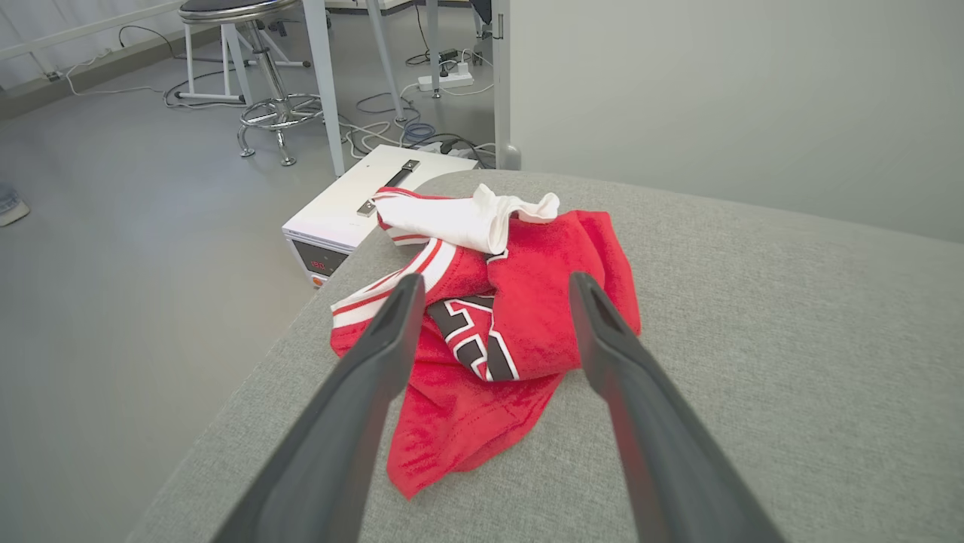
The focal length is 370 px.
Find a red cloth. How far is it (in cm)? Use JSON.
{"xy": [486, 375], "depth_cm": 19.2}
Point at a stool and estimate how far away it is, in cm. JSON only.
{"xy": [279, 111], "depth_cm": 121.8}
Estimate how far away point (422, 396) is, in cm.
21.7
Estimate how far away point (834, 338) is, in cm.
23.4
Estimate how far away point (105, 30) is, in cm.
193.6
